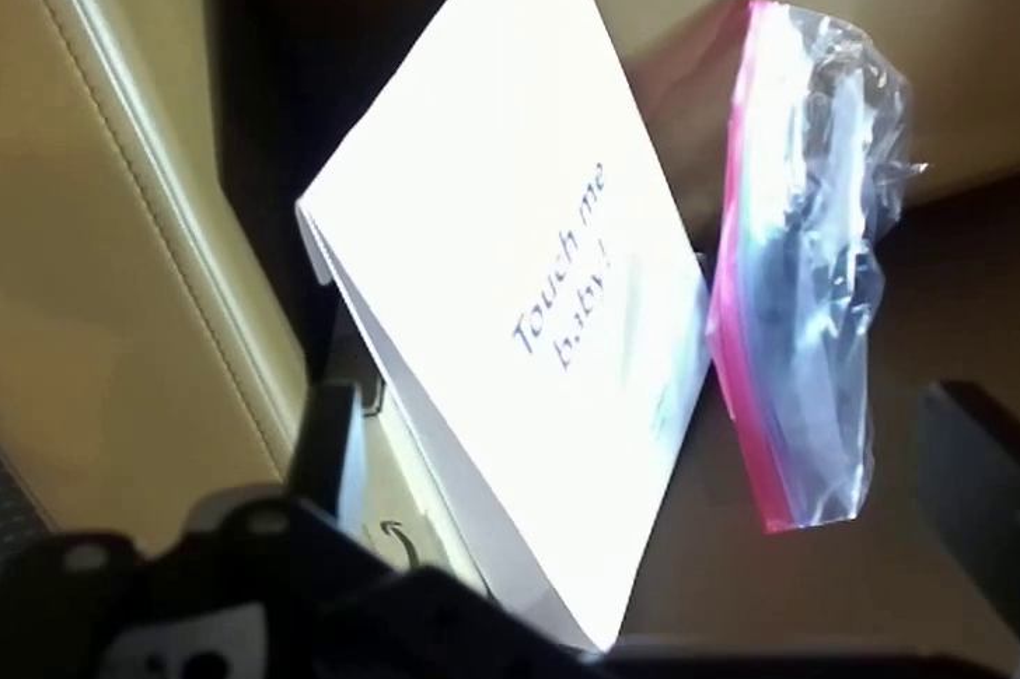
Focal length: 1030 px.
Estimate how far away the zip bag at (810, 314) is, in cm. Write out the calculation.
Actual size ≈ 25.7 cm
Opposite edges: (795, 530), (832, 17)
Size in pixels = √((832 − 795)² + (530 − 17)²) = 514 px
Depth = focal length × actual size / size in pixels = 1030 × 25.7 / 514 = 51.5 cm
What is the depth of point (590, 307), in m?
0.498
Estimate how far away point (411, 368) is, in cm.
38.8
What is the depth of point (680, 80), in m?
0.533
